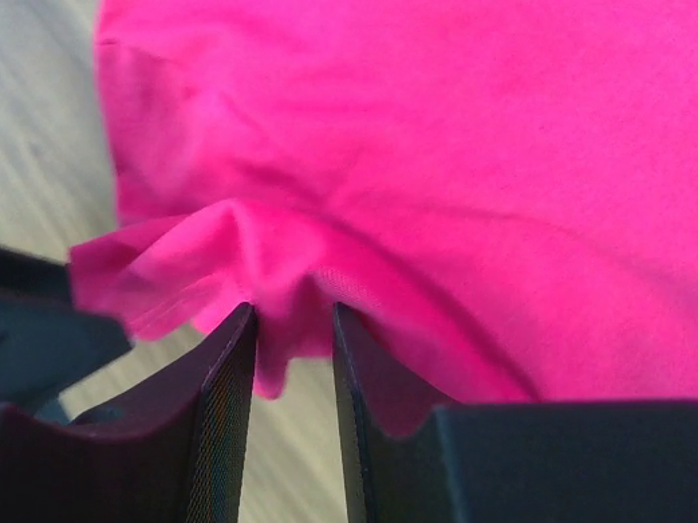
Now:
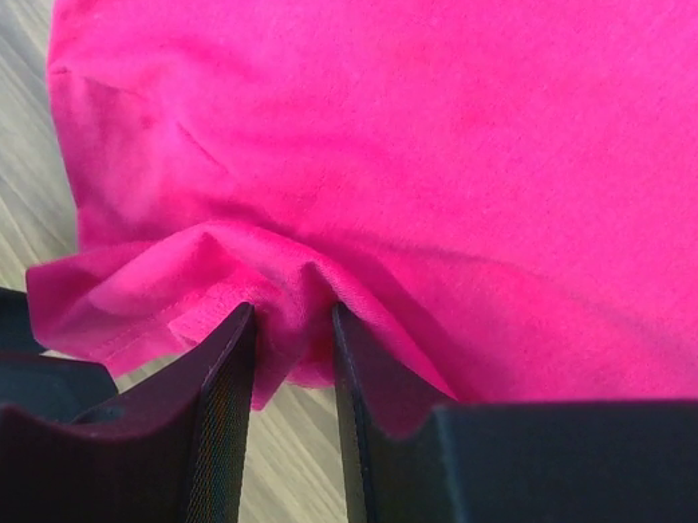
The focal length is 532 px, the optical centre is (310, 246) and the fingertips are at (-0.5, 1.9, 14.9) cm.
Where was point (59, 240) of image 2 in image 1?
[95, 210]
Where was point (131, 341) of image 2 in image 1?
[170, 308]
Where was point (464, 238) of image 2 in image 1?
[497, 197]
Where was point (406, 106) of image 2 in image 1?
[445, 74]
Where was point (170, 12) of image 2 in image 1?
out of view
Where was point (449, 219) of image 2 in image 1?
[483, 179]
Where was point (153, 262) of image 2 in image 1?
[184, 235]
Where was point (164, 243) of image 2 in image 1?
[192, 218]
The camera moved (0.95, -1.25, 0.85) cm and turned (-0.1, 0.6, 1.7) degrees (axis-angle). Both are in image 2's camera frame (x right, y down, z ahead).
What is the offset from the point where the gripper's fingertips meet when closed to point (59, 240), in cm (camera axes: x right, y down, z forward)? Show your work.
In image 1: (95, 210)
Lens distortion: small
With the camera's turn undone = (95, 210) rotated by (0.1, -0.6, -1.7) degrees = (87, 215)
Parallax in x = 87 - 59 = 28 px
Pixels from centre = 87 - 310 = -223 px
Depth = (focal length · move right - pixels from centre · move ahead) / parallax = (532 · 0.95 - (-223) · 0.85) / 28 = (505.4 - (-189.55)) / 28 = 694.95 / 28 = 24.8 cm
Right of the camera = (x - centre x) · depth / focal length = (59 - 310) · 24.8 / 532 = -11.7 cm
Down from the camera = (y - centre y) · depth / focal length = (240 - 246) · 24.8 / 532 = -0.3 cm
From the fingertips = (right, down, depth) - fingertips = (-11.7, -0.3, 24.8) - (-0.5, 1.9, 14.9) = (-11.2, -2.2, 9.9) cm
If I closed now, would that point be between the fingertips? no
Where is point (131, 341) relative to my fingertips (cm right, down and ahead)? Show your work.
In image 1: (170, 308)
Lens distortion: small
With the camera's turn undone = (170, 308) rotated by (0.1, -0.6, -1.7) degrees = (166, 311)
Parallax in x = 166 - 131 = 35 px
Pixels from centre = 166 - 310 = -144 px
Depth = (focal length · move right - pixels from centre · move ahead) / parallax = (532 · 0.95 - (-144) · 0.85) / 35 = (505.4 - (-122.4)) / 35 = 627.8 / 35 = 17.9 cm
Right of the camera = (x - centre x) · depth / focal length = (131 - 310) · 17.9 / 532 = -6.0 cm
Down from the camera = (y - centre y) · depth / focal length = (341 - 246) · 17.9 / 532 = 3.2 cm
From the fingertips = (right, down, depth) - fingertips = (-6.0, 3.2, 17.9) - (-0.5, 1.9, 14.9) = (-5.5, 1.3, 3.0) cm
If I closed now, would that point be between the fingertips? no
